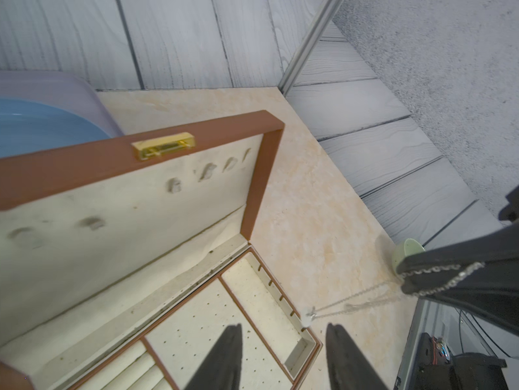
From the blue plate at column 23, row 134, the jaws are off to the right as seen in the photo.
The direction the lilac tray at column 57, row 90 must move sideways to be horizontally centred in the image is right.
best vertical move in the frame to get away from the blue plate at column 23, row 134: down
